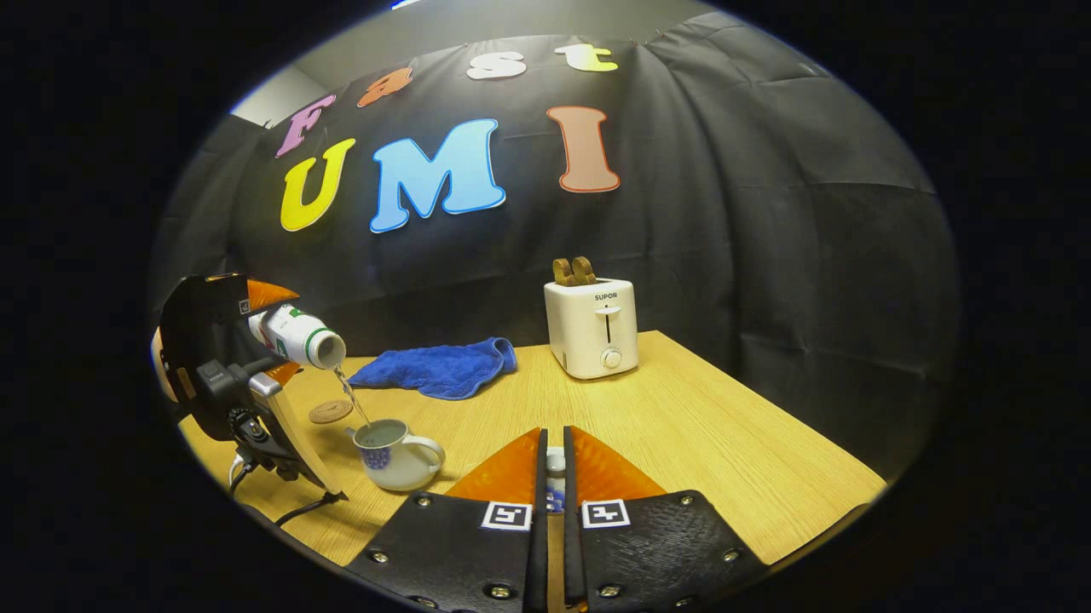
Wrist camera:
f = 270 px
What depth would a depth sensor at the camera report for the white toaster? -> 406 millimeters from the camera.
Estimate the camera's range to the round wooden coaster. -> The round wooden coaster sits about 327 millimeters away.
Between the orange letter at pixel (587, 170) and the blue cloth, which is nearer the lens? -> The blue cloth is nearer.
